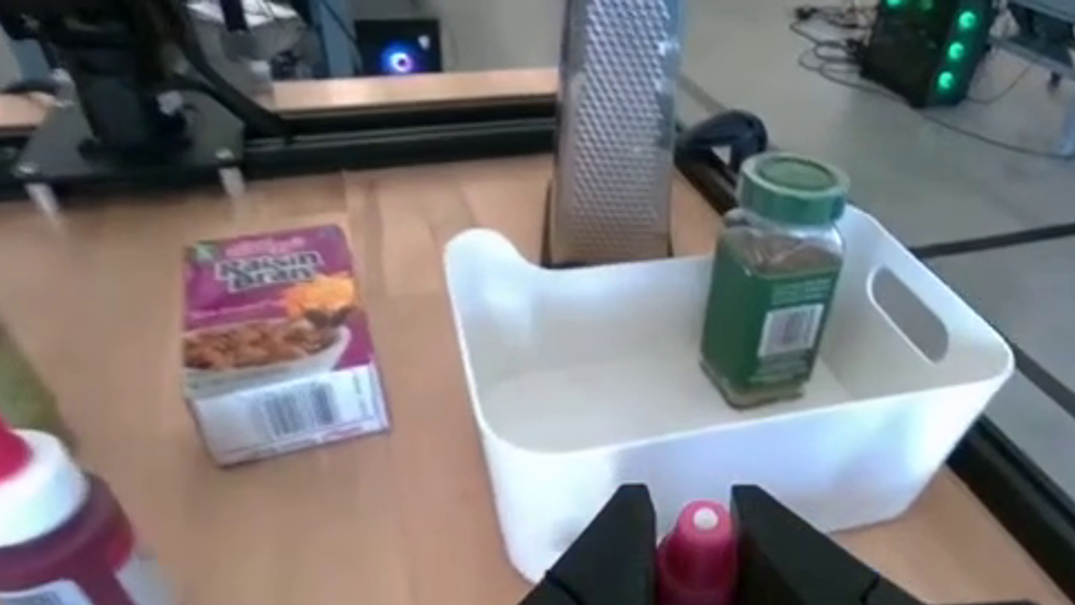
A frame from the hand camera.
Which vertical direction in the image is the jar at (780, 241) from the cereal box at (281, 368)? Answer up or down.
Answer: Up.
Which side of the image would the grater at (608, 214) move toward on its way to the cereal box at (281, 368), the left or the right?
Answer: Left.
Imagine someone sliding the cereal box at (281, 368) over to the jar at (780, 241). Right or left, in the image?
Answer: Right.
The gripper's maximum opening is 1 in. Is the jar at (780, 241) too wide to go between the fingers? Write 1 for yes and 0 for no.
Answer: 1
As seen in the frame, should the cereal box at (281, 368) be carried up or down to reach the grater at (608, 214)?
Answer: Up.
